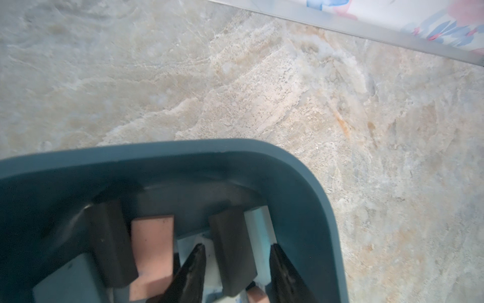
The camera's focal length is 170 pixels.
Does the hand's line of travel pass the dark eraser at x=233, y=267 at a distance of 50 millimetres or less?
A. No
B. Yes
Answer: B
